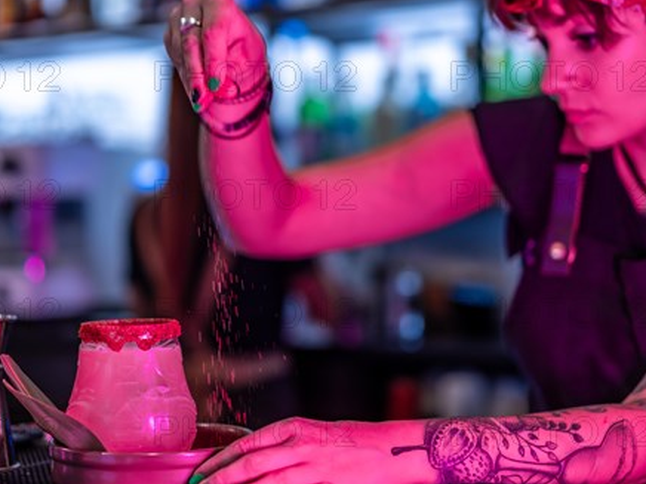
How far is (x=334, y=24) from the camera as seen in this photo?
3.73 m

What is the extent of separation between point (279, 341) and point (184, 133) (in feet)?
2.80

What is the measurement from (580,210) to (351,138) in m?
1.98

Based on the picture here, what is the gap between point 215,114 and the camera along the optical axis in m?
1.58

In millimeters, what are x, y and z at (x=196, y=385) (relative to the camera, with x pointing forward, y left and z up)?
(1237, 136, -155)

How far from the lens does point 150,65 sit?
14.8 feet

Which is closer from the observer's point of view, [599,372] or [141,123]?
[599,372]

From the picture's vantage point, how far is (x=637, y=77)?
61.4 inches

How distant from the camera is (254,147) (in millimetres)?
1628

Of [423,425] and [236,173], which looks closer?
[423,425]

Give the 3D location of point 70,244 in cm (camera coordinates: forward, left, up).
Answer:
(414, 91, -1)

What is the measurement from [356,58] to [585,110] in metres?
2.35

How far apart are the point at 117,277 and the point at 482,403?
1.52 m

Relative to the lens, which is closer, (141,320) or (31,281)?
(141,320)

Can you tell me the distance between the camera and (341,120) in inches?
147

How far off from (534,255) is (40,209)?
270cm

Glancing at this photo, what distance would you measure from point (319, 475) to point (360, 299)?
274 cm

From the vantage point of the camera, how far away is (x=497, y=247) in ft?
12.4

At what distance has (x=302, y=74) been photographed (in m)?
3.74

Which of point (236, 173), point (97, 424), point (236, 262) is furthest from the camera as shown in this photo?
point (236, 262)

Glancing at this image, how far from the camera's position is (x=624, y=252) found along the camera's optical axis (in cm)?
175

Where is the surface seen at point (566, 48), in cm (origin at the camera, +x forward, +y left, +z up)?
(158, -33, 27)

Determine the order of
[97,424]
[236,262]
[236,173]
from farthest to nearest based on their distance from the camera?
[236,262] → [236,173] → [97,424]
